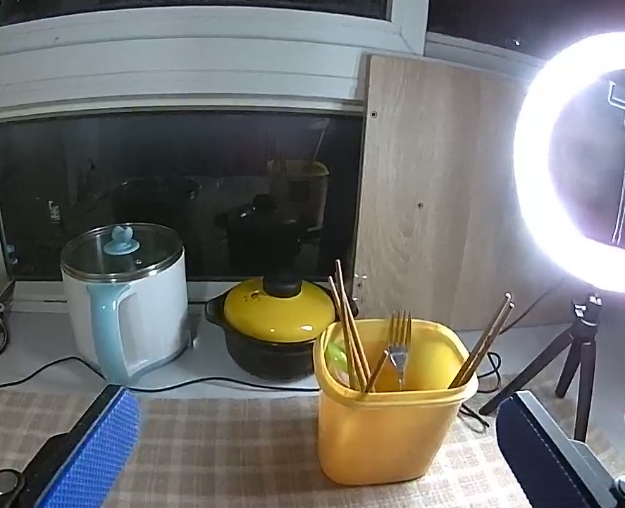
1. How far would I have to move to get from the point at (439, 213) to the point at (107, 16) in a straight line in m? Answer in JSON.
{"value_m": 0.55}
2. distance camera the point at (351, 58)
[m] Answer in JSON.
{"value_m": 0.55}
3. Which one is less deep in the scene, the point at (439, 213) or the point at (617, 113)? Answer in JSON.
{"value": "point at (617, 113)"}
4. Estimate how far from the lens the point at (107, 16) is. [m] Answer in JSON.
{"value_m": 0.48}
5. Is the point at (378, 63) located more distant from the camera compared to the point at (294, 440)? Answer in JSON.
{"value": true}
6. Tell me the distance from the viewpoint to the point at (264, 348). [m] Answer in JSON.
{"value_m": 0.50}
